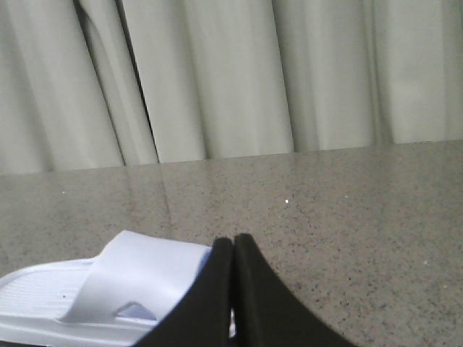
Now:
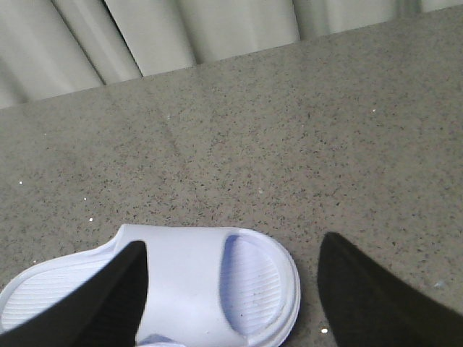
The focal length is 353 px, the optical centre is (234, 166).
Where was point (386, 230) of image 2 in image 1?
[344, 270]
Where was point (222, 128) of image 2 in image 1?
[219, 198]
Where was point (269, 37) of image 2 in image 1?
[269, 145]
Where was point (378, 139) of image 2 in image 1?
[347, 213]
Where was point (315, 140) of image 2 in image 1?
[295, 210]
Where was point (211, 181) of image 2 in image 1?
[202, 230]
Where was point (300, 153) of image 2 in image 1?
[282, 218]
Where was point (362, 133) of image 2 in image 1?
[334, 209]
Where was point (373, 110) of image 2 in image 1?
[346, 196]
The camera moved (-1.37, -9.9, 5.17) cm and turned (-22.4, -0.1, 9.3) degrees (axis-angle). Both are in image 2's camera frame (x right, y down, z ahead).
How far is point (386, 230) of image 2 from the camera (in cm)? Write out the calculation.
Match in image 1: (344, 270)
Lens distortion: small
Without the rotation = (344, 270) rotated by (22.4, 0.1, -9.3) degrees = (346, 111)
Disparity in y = 111 − 230 = -119 px
Pixels from centre = 111 − 166 = -55 px
Depth = (focal length × move down − pixels from centre × move ahead) / disparity = (353 × (-9.9) − (-55) × 5.17) / (-119) = (-3494.7 − (-284.35)) / (-119) = -3210.35 / (-119) = 27.0 cm
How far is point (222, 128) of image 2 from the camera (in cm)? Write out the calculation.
Match in image 1: (219, 198)
Lens distortion: small
Without the rotation = (219, 198) rotated by (22.4, 0.1, -9.3) degrees = (213, 59)
Disparity in y = 59 − 128 = -69 px
Pixels from centre = 59 − 166 = -107 px
Depth = (focal length × move down − pixels from centre × move ahead) / disparity = (353 × (-9.9) − (-107) × 5.17) / (-69) = (-3494.7 − (-553.19)) / (-69) = -2941.51 / (-69) = 42.6 cm
